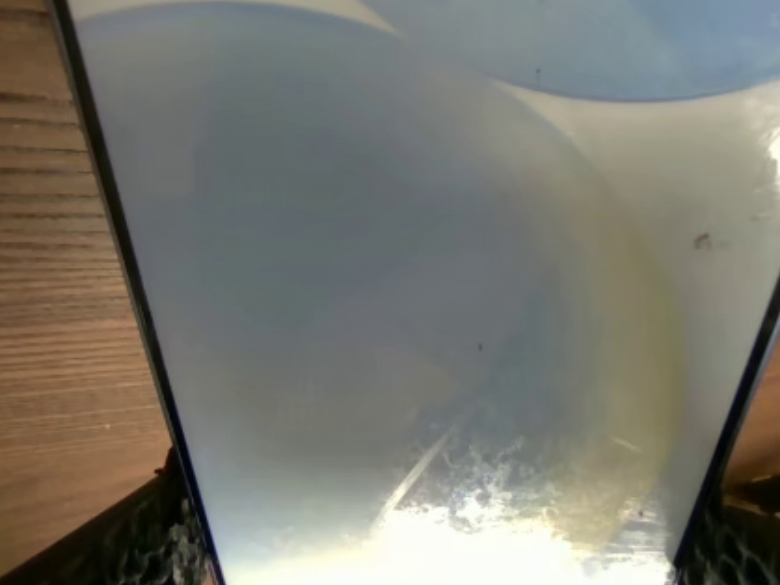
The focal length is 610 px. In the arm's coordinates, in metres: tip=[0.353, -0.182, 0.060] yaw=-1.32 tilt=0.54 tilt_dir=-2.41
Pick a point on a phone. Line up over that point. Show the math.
Phone: pixel (471, 161)
Spot straight below the gripper: (447, 504)
Gap right in the picture ≈ 0.007 m
Gap up in the picture ≈ 0.053 m
Picture right, in the arm's axes = (cos(yaw), sin(yaw)) = (cos(-1.32), sin(-1.32)) = (0.248, -0.969)
Picture up, in the arm's axes = (-sin(yaw), cos(yaw)) = (0.969, 0.248)
Move = gap right · picture right + gap up · picture up = 0.007 · (0.248, -0.969) + 0.053 · (0.969, 0.248) = (0.053, 0.006) m
Goal = tip + move = (0.353, -0.182) + (0.053, 0.006) = (0.406, -0.176) m
Distance to move = √(0.053² + 0.006²) = 0.053 m
Already lined up (within 0.02 m)? 0.053 ≥ 0.02, so no
